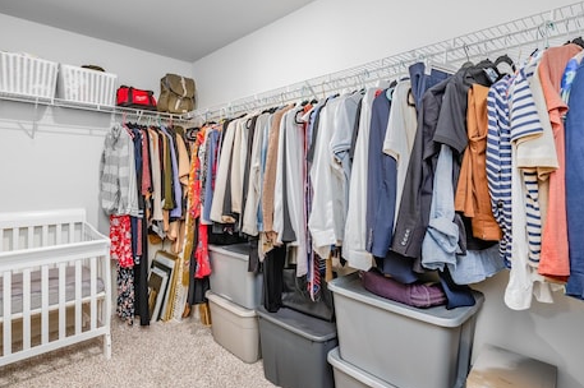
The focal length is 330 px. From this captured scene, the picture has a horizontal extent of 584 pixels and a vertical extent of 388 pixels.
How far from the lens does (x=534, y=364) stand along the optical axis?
57.9 inches

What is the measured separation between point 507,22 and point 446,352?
1.38m

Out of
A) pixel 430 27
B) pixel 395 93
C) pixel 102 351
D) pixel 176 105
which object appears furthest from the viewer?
pixel 176 105

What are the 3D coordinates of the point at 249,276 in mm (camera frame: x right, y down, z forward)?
(-275, 512, 2106)

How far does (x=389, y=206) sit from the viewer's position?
4.28 ft

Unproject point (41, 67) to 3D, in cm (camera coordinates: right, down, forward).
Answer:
(-173, -88, 211)

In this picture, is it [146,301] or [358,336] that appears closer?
[358,336]

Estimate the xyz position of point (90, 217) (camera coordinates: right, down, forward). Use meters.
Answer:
(-1.70, 0.20, 2.67)

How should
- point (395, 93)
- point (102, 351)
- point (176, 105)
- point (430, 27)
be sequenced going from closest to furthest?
point (395, 93), point (430, 27), point (102, 351), point (176, 105)

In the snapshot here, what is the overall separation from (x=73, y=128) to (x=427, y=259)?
8.92ft

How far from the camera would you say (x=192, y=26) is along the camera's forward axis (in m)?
2.51

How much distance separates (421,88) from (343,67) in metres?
0.88

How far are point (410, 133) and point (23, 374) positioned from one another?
248 centimetres

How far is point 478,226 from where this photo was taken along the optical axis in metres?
1.19

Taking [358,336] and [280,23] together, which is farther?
[280,23]

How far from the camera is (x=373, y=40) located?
1944mm

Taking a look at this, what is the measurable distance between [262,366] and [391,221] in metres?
1.37

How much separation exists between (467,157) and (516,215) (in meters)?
0.23

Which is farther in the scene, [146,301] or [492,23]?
[146,301]

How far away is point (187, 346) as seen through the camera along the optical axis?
7.55ft

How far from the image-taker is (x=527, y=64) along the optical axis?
3.62ft

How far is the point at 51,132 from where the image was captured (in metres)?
2.43

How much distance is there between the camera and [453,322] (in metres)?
1.29
